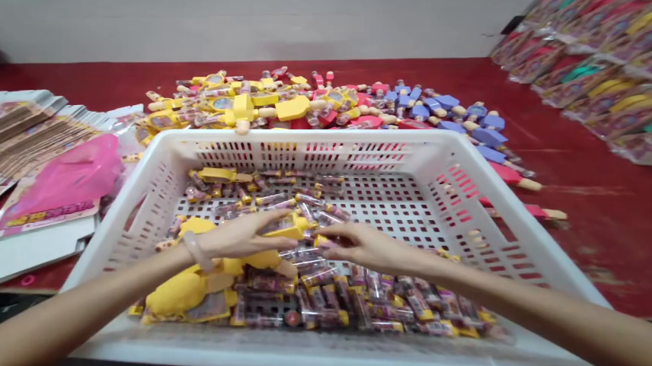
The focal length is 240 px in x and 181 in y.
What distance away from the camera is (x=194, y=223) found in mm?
459

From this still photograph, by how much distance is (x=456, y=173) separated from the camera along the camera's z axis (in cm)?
54.0

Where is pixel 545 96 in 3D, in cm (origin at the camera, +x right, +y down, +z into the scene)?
(72.0, -40.4, 96.0)

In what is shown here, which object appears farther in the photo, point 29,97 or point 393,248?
point 29,97

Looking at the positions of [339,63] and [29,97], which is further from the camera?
[339,63]

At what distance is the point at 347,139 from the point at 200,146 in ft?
1.034

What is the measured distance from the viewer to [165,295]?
33.9 cm

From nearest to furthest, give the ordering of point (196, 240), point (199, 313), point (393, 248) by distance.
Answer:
point (196, 240)
point (393, 248)
point (199, 313)

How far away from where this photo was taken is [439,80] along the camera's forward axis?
3.320 ft

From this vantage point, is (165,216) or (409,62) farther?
(409,62)

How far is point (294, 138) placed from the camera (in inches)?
18.52

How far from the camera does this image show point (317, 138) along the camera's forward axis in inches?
19.20

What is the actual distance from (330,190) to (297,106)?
272 mm

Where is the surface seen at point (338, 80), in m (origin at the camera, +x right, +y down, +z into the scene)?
(0.053, -0.553, 0.934)

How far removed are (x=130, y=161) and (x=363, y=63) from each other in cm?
103.1

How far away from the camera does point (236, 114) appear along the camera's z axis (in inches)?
16.42

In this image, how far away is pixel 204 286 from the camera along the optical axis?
1.178 feet

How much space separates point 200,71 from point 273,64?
0.330 meters

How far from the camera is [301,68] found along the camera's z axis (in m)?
0.935

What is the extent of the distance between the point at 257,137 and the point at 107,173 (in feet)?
1.312

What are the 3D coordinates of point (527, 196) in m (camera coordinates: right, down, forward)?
(0.437, 0.026, 0.694)

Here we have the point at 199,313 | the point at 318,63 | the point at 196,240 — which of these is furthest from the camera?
the point at 318,63

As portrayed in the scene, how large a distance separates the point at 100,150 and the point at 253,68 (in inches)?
29.48
